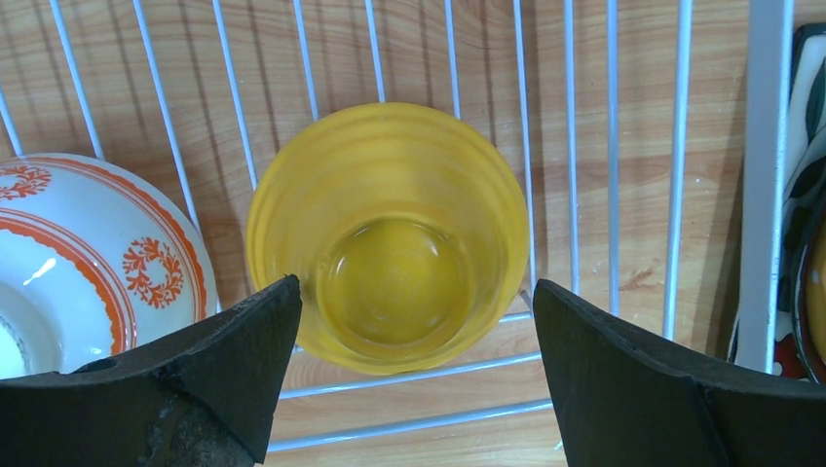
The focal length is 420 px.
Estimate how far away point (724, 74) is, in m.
0.21
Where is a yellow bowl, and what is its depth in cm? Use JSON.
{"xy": [388, 213], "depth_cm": 13.9}
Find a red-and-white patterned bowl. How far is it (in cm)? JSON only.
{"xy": [107, 277], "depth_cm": 14.6}
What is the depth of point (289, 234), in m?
0.15
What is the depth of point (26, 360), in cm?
13.0
